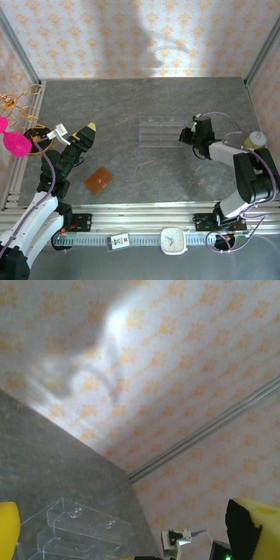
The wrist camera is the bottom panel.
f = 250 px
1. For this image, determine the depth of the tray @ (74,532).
18.0 inches
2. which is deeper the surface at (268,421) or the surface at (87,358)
The surface at (268,421)
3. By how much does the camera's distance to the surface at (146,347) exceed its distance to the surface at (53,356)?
3.5 inches
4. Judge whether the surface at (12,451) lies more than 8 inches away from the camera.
Yes
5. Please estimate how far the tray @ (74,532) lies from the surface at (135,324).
18.9 inches
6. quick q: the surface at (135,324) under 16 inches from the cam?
No
